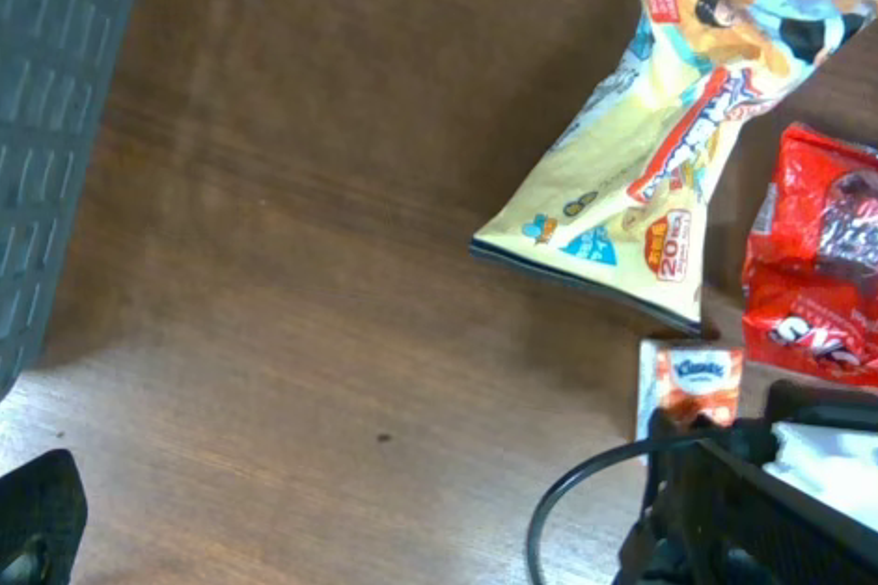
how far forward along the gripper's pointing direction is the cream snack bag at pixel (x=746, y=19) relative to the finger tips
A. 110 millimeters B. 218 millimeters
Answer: B. 218 millimeters
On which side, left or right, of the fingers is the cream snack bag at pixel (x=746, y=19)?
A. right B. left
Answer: A. right
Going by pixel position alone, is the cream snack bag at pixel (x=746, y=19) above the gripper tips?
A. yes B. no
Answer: A. yes
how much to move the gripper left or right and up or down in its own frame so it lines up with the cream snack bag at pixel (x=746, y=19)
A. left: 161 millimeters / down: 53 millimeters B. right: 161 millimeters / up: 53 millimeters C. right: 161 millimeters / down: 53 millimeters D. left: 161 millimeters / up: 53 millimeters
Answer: B. right: 161 millimeters / up: 53 millimeters
